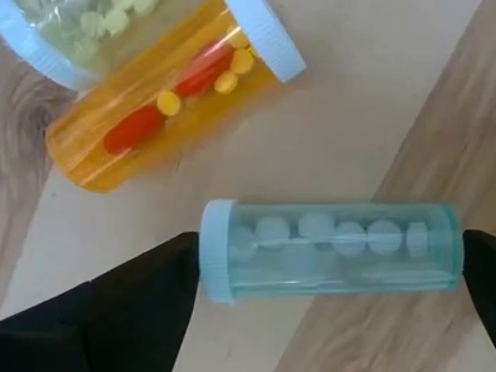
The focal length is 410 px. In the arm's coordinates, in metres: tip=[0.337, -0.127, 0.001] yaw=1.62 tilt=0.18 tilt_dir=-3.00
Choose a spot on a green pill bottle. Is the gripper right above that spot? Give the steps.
Green pill bottle: pixel (330, 248)
Spot straight below the gripper: (335, 250)
Offset right in the image ≈ -0.002 m
Offset up in the image ≈ 0.004 m
Image right, in the arm's axes = (cos(yaw), sin(yaw)) = (cos(1.62), sin(1.62)) = (-0.049, 0.999)
Image up, in the arm's axes = (-sin(yaw), cos(yaw)) = (-0.999, -0.049)
Move = offset right × image right + offset up × image up = -0.002 × (-0.049, 0.999) + 0.004 × (-0.999, -0.049) = (-0.004, -0.002) m
Goal = tip + move = (0.337, -0.127) + (-0.004, -0.002) = (0.333, -0.129) m
Length of the move = √((-0.004)² + (-0.002)²) = 0.004 m
Lined up (within 0.02 m)? 0.004 < 0.02, so yes
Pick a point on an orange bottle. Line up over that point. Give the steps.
Orange bottle: pixel (172, 85)
Spot straight below the gripper: (335, 250)
Offset right in the image ≈ -0.041 m
Offset up in the image ≈ 0.043 m
Image right, in the arm's axes = (cos(yaw), sin(yaw)) = (cos(1.62), sin(1.62)) = (-0.049, 0.999)
Image up, in the arm's axes = (-sin(yaw), cos(yaw)) = (-0.999, -0.049)
Move = offset right × image right + offset up × image up = -0.041 × (-0.049, 0.999) + 0.043 × (-0.999, -0.049) = (-0.041, -0.043) m
Goal = tip + move = (0.337, -0.127) + (-0.041, -0.043) = (0.296, -0.170) m
Length of the move = √((-0.041)² + (-0.043)²) = 0.059 m
Lined up before the move (within 0.02 m)? 0.059 ≥ 0.02, so no
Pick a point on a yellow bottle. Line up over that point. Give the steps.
Yellow bottle: pixel (99, 6)
Spot straight below the gripper: (335, 250)
Offset right in the image ≈ -0.055 m
Offset up in the image ≈ 0.061 m
Image right, in the arm's axes = (cos(yaw), sin(yaw)) = (cos(1.62), sin(1.62)) = (-0.049, 0.999)
Image up, in the arm's axes = (-sin(yaw), cos(yaw)) = (-0.999, -0.049)
Move = offset right × image right + offset up × image up = -0.055 × (-0.049, 0.999) + 0.061 × (-0.999, -0.049) = (-0.058, -0.058) m
Goal = tip + move = (0.337, -0.127) + (-0.058, -0.058) = (0.279, -0.185) m
Length of the move = √((-0.058)² + (-0.058)²) = 0.082 m
Lined up before the move (within 0.02 m)? 0.082 ≥ 0.02, so no
